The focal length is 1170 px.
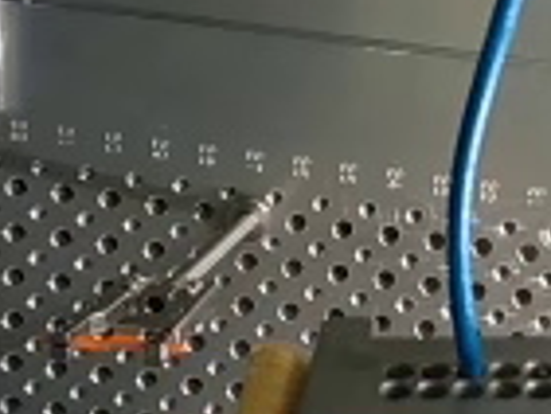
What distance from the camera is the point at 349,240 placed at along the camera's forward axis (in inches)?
19.79

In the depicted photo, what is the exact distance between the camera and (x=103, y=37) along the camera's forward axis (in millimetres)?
506

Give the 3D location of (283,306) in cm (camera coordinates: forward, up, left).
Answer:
(52.0, -4.3, -0.3)

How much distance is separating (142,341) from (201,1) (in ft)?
0.61

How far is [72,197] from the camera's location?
0.53 meters

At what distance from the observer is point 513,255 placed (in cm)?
48.8

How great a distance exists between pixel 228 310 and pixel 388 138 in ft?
0.34

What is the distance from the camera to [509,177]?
1.579 ft

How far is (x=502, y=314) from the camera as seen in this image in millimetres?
499

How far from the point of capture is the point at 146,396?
1.770ft

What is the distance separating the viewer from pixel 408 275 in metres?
0.50

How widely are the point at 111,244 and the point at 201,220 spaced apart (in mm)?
43

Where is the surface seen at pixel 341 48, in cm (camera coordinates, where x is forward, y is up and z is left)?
(48.5, 6.5, -2.7)

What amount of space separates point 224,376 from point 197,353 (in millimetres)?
16

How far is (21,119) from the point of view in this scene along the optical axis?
20.56 inches

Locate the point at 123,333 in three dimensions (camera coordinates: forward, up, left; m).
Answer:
(0.371, -0.039, 0.045)
